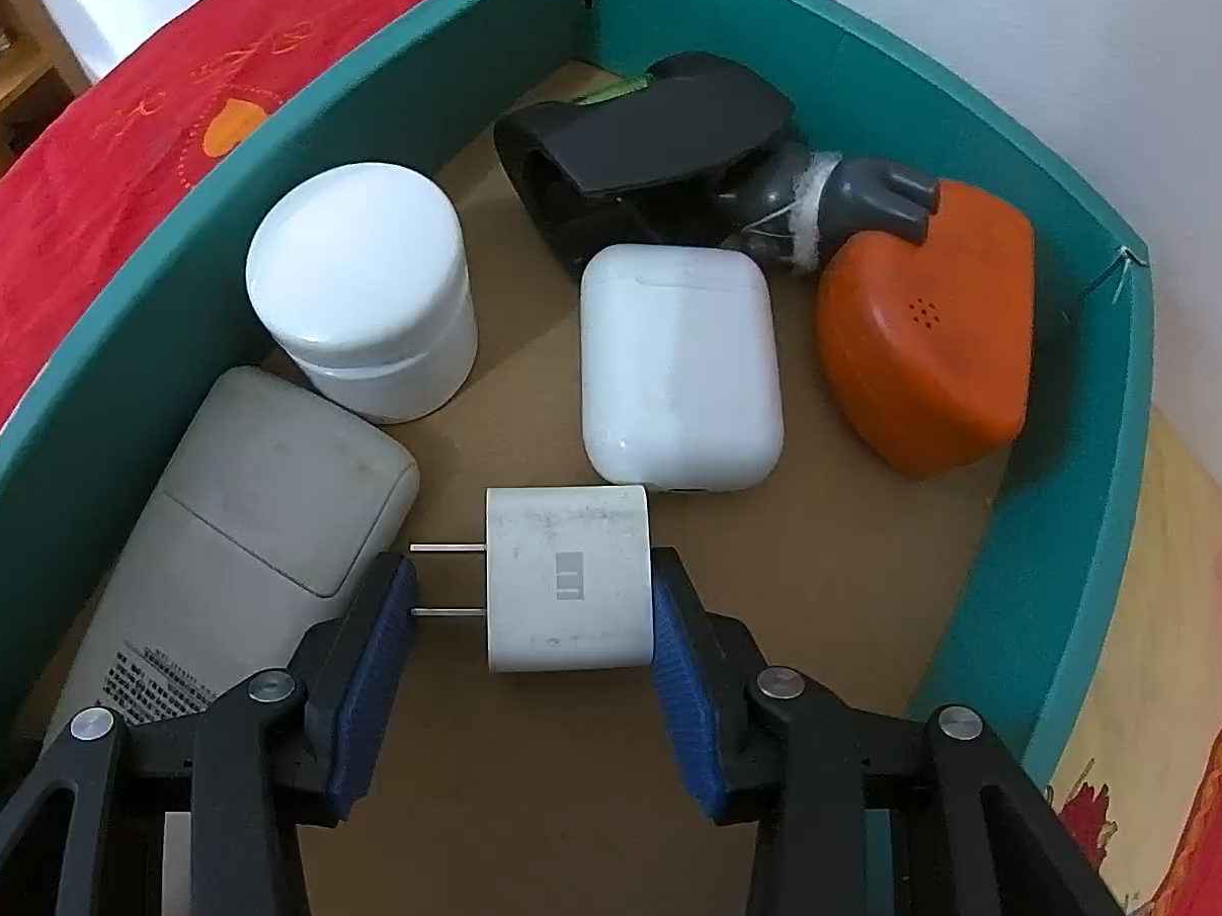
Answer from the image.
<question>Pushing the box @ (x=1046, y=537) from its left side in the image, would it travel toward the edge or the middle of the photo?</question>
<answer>the edge</answer>
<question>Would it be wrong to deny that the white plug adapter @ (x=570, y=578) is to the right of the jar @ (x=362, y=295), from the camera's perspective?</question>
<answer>yes</answer>
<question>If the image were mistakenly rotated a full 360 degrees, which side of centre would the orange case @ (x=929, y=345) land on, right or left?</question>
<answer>right</answer>
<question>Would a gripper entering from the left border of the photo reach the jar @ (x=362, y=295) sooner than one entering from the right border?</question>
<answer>yes</answer>
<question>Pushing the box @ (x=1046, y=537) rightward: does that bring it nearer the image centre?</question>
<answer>no</answer>
